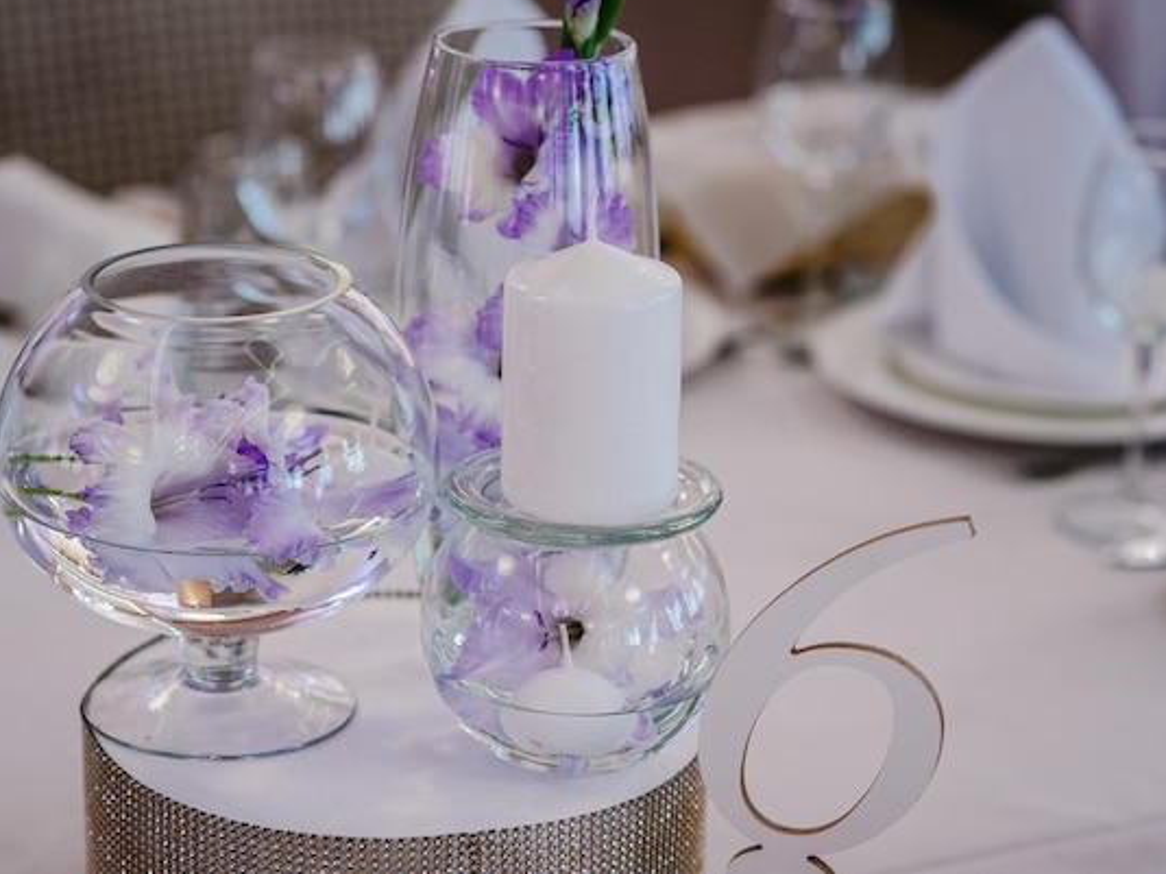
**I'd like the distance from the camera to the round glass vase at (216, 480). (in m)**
1.054

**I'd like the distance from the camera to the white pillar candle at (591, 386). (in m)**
1.049

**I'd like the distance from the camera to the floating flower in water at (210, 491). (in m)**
1.053

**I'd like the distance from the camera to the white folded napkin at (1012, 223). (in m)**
1.665

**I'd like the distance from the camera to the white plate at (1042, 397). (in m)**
1.611

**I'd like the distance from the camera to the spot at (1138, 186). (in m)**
1.493

